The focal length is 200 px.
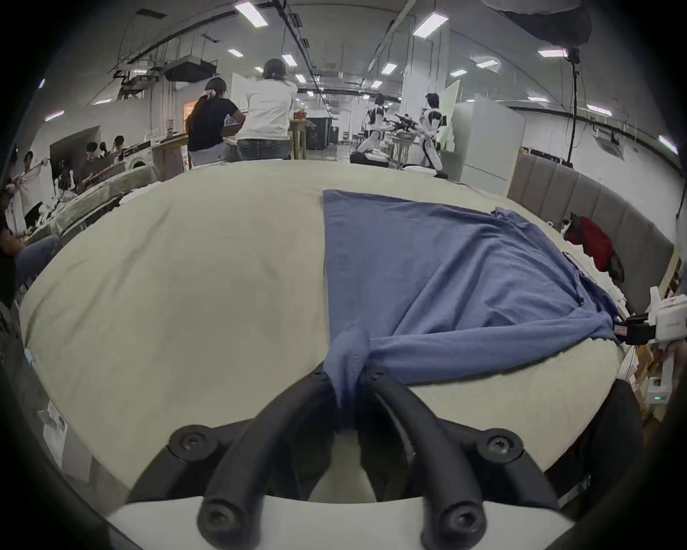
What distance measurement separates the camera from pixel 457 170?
269.0 centimetres

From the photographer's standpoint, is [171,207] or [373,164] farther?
[373,164]

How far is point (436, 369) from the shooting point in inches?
4.54

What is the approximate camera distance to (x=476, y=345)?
121mm

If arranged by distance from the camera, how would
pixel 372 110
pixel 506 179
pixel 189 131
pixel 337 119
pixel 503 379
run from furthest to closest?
pixel 337 119 → pixel 372 110 → pixel 506 179 → pixel 189 131 → pixel 503 379

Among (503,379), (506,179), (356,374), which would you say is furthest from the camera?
(506,179)

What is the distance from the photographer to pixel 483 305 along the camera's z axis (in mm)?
165

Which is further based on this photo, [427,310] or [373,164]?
[373,164]

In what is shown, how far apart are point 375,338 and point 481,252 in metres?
0.227

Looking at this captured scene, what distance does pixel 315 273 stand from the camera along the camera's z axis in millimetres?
203

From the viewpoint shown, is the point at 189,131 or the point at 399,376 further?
the point at 189,131

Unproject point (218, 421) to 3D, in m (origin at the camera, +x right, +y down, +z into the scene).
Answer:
(-0.076, 0.088, 0.086)

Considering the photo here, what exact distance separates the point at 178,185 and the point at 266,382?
806mm

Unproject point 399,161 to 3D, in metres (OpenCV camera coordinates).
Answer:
(1.135, -2.336, 3.672)

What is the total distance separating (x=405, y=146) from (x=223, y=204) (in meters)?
3.999

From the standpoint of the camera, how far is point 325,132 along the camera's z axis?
19.178ft

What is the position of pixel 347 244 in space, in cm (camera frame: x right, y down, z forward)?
(0.5, -3.9, 25.1)

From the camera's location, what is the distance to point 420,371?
11.5 centimetres

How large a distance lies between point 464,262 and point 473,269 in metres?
0.020

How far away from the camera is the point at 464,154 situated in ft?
7.866

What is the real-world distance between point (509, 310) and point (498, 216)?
0.435m

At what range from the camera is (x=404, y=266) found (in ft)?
0.679

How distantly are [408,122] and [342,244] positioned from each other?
289.2 centimetres
